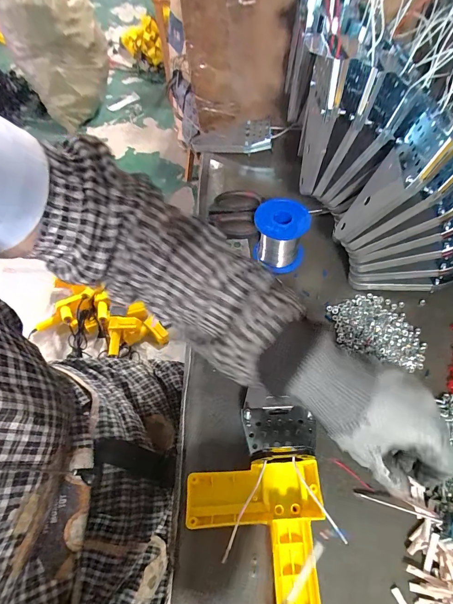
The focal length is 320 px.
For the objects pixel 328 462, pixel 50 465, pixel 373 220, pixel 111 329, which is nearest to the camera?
pixel 50 465

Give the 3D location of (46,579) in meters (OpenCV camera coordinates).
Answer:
(-0.132, 0.206, 0.223)

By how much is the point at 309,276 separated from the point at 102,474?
13.09 inches

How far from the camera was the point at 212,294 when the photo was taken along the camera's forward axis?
0.250 m

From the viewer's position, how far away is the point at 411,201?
0.282 meters

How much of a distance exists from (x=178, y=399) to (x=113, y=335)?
2.974ft

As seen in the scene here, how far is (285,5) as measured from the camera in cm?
49.5

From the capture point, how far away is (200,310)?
25.9cm

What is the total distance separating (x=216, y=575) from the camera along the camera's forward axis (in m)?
0.242

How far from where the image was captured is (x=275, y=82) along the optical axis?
551 mm

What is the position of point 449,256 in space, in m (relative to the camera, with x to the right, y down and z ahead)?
(0.243, -0.047, 0.330)

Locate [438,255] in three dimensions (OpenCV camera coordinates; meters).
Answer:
(0.231, -0.048, 0.331)

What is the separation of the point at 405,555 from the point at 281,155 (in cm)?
56.8

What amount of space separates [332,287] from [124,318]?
1042 mm

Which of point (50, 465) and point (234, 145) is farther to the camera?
point (234, 145)

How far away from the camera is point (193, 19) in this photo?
49.6 centimetres

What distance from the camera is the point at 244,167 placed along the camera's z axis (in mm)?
552

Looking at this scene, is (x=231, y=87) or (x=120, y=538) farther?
(x=231, y=87)

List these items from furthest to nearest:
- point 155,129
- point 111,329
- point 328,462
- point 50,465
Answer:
point 155,129 > point 111,329 > point 328,462 > point 50,465

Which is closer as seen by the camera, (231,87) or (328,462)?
(328,462)

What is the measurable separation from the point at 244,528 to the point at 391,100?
1.419 ft

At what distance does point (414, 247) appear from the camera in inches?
12.96

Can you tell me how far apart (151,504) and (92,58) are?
2600mm
